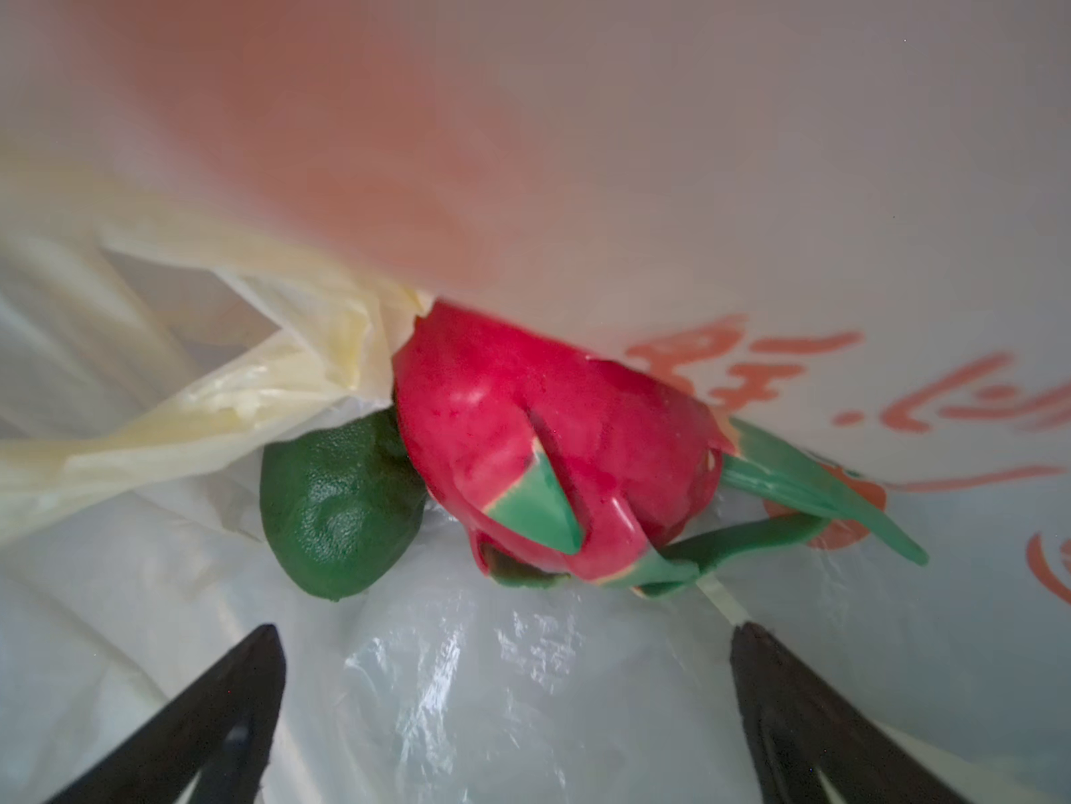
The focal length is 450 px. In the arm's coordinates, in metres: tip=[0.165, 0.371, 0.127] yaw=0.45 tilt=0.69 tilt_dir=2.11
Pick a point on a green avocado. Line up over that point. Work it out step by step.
Green avocado: pixel (337, 515)
Spot straight below the gripper: (521, 565)
Gap right in the image ≈ -0.063 m
Gap up in the image ≈ 0.023 m
Image right, in the arm's axes = (cos(yaw), sin(yaw)) = (cos(0.45), sin(0.45)) = (0.900, 0.435)
Image up, in the arm's axes = (-sin(yaw), cos(yaw)) = (-0.435, 0.900)
Move = gap right · image right + gap up · image up = -0.063 · (0.900, 0.435) + 0.023 · (-0.435, 0.900) = (-0.067, -0.007) m
New position = tip + move = (0.165, 0.371) + (-0.067, -0.007) = (0.098, 0.364) m
Length of the move = √((-0.067)² + (-0.007)²) = 0.067 m
Lined up before the move (within 0.02 m)? 0.067 ≥ 0.02, so no
